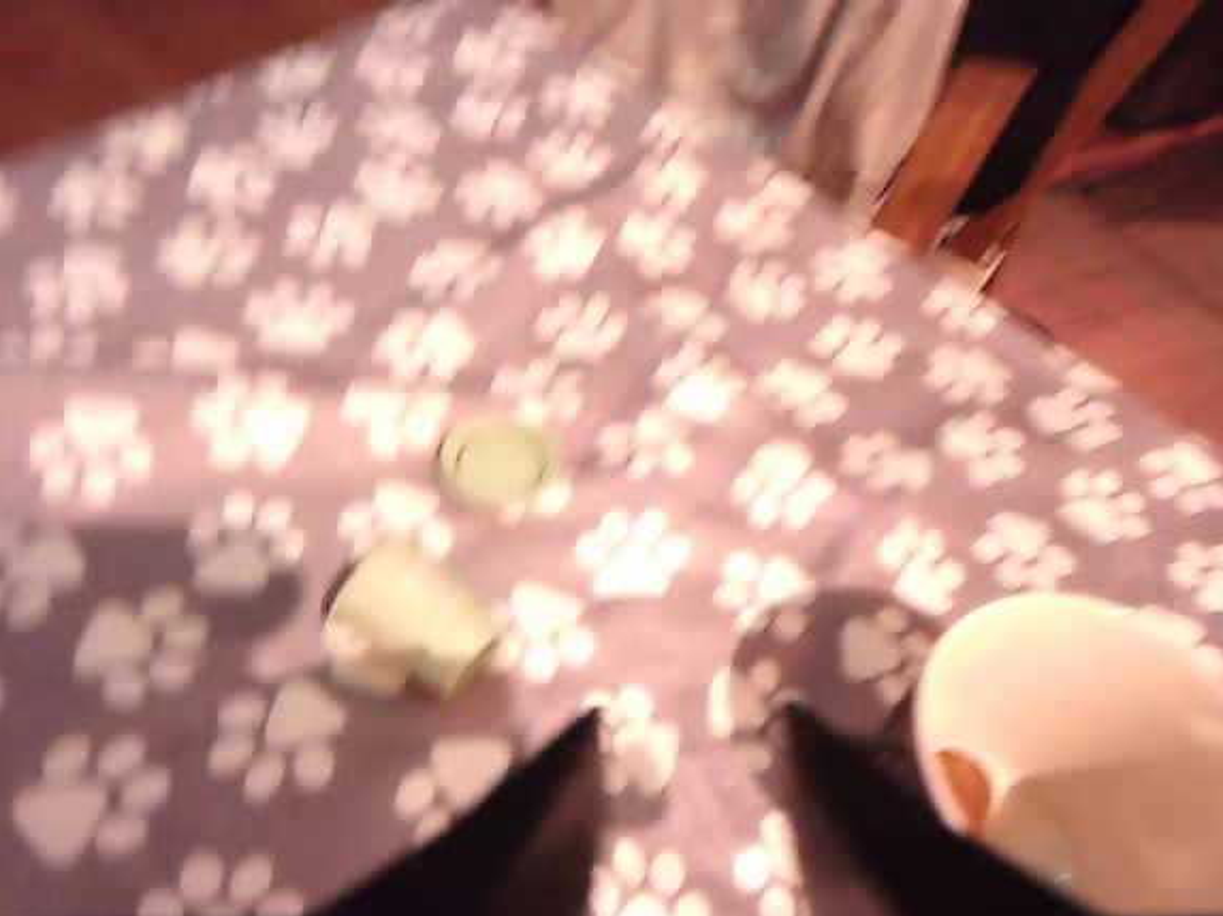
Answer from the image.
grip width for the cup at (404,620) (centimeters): 4.0
